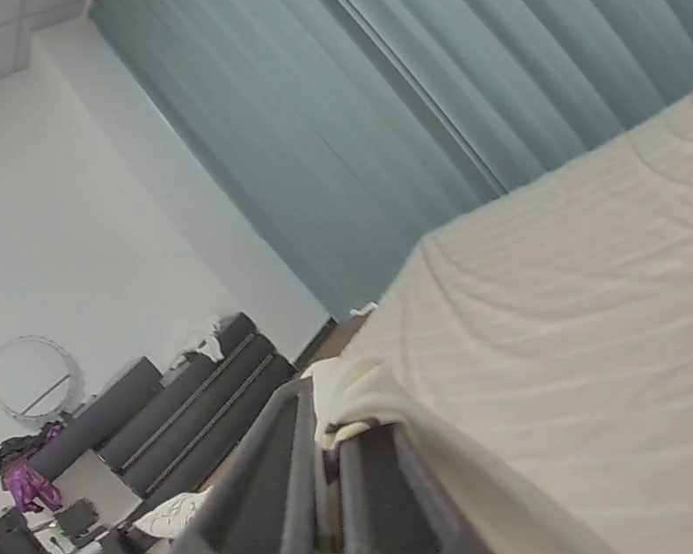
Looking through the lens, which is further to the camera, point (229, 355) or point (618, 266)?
point (229, 355)

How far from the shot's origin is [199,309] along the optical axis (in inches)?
117.69

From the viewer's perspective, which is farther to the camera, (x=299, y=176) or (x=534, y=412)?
(x=299, y=176)

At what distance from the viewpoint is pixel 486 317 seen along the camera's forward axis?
1146mm

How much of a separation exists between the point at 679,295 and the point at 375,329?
1.018 metres

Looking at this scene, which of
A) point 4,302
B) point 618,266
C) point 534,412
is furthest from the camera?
point 4,302

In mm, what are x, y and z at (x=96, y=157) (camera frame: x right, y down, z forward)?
(-1728, -747, 2777)

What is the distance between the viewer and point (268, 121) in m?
2.399

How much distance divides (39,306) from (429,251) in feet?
7.474

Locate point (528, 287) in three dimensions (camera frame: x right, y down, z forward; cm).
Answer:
(44.6, 3.8, 110.8)

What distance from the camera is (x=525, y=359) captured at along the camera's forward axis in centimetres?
90.9

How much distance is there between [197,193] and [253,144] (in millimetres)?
593

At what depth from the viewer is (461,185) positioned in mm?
2035

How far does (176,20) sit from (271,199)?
125.3 cm

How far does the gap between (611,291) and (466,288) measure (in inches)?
20.52

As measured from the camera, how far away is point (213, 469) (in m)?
2.500

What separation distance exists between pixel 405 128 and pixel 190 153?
65.12 inches

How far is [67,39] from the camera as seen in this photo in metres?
2.539

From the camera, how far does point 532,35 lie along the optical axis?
4.780 ft

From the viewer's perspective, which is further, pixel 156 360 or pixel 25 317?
pixel 156 360

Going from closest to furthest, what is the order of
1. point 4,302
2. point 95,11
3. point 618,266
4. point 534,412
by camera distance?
point 534,412 < point 618,266 < point 4,302 < point 95,11

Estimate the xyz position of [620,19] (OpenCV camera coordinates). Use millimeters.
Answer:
(983, -824, 1270)

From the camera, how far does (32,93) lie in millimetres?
2603
